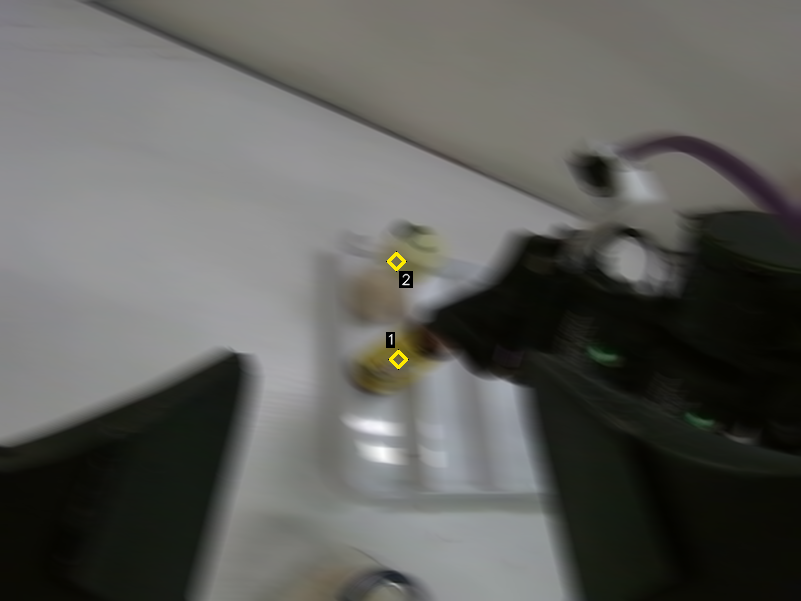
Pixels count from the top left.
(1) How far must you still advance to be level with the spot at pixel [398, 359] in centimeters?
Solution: Estimated 15.0 centimetres.
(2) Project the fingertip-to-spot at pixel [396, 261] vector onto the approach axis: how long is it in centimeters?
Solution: About 23.2 centimetres.
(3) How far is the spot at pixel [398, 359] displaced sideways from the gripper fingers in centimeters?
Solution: For the spot at pixel [398, 359]: 0.2 centimetres to the right.
